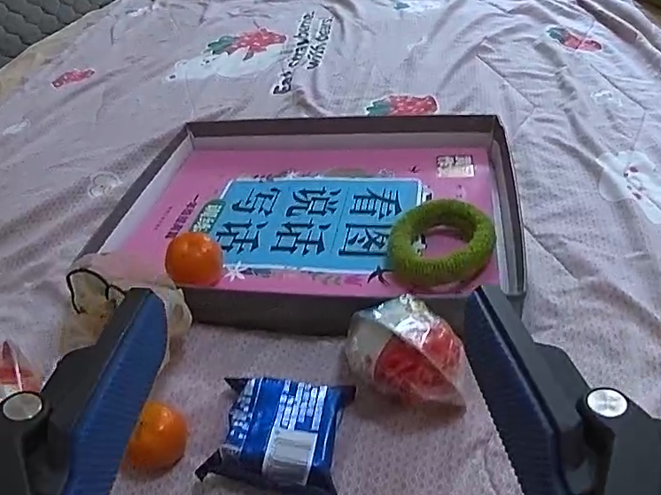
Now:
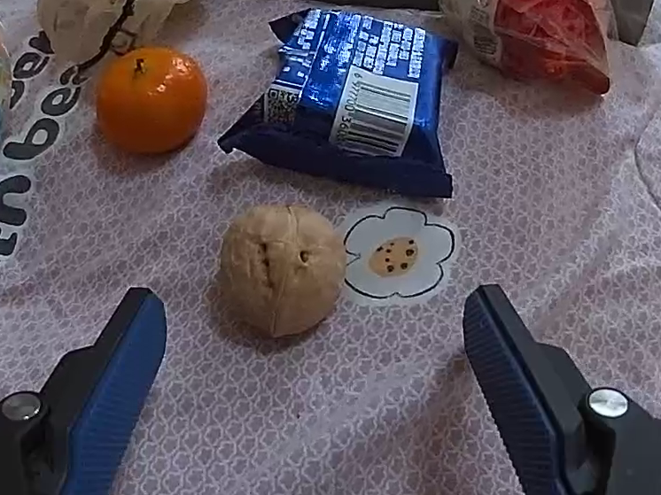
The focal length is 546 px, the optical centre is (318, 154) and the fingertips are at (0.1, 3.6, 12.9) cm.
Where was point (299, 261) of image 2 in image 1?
out of view
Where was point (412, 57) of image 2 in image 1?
[315, 412]
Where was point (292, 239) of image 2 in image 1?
out of view
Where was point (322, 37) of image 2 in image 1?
[256, 403]
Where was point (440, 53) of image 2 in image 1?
[337, 404]
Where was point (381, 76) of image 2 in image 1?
[293, 431]
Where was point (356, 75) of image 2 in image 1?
[276, 433]
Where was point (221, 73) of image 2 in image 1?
[196, 408]
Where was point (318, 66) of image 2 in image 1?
[252, 429]
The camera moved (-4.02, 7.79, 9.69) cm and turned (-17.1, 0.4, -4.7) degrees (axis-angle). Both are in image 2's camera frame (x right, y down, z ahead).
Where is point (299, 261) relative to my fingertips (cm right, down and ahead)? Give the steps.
Same point in image 1: out of view, so can't triangulate
Depth by eye ≈ 12.9 cm
Right of the camera = (x - centre x) · depth / focal length = (299 - 318) · 12.9 / 546 = -0.4 cm
Down from the camera = (y - centre y) · depth / focal length = (261 - 154) · 12.9 / 546 = 2.5 cm
From the fingertips = (right, down, depth) - fingertips = (-0.4, 2.5, 12.9) - (0.1, 3.6, 12.9) = (-0.5, -1.1, 0.0) cm
Between the fingers? maybe
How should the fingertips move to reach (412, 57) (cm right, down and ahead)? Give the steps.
Same point in image 1: (315, 412)
Lens distortion: too large to triangulate
Depth by eye ≈ 17.0 cm
Right of the camera = (x - centre x) · depth / focal length = (412 - 318) · 17.0 / 546 = 2.9 cm
Down from the camera = (y - centre y) · depth / focal length = (57 - 154) · 17.0 / 546 = -3.0 cm
From the fingertips = (right, down, depth) - fingertips = (2.9, -3.0, 17.0) - (0.1, 3.6, 12.9) = (2.8, -6.6, 4.1) cm
Between the fingers? no
